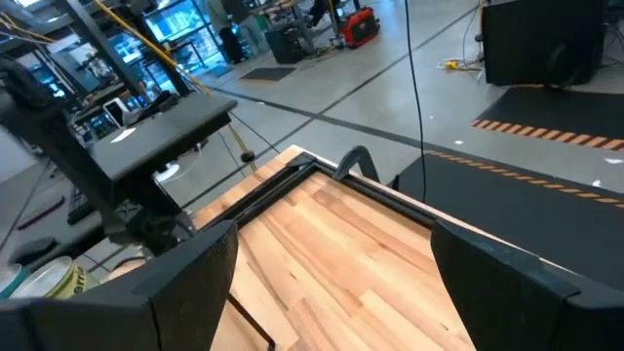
Euclidean distance to the can at (59,279) from fingertips	357 mm
